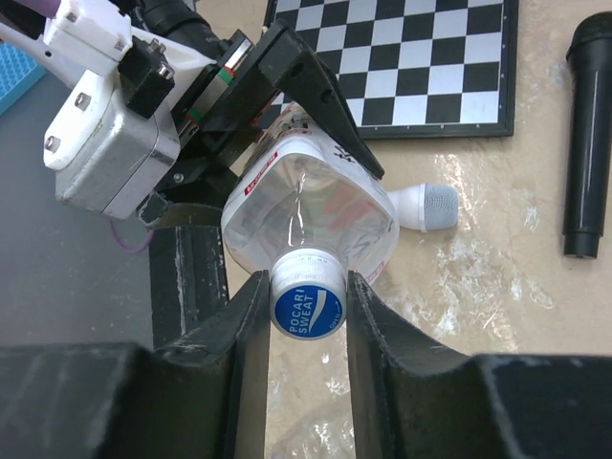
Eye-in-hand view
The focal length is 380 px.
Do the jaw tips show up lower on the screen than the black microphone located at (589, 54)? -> yes
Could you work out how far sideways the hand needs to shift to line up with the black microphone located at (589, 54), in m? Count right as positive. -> 0.257
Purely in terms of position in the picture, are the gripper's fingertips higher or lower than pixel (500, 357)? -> higher
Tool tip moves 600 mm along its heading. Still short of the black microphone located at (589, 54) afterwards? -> no
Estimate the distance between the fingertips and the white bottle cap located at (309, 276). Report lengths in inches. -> 0.7
